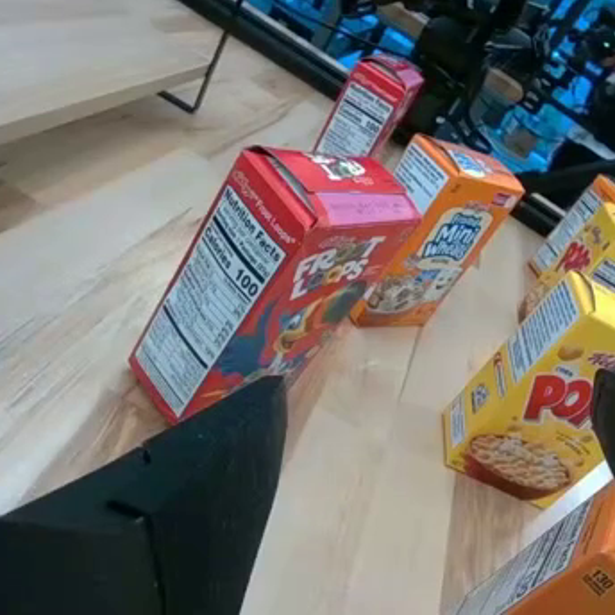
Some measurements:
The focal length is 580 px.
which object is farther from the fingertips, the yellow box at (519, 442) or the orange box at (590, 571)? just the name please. yellow box
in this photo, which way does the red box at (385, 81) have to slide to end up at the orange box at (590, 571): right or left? right
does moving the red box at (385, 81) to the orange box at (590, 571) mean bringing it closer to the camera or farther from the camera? closer
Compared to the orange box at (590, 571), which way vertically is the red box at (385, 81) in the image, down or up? up
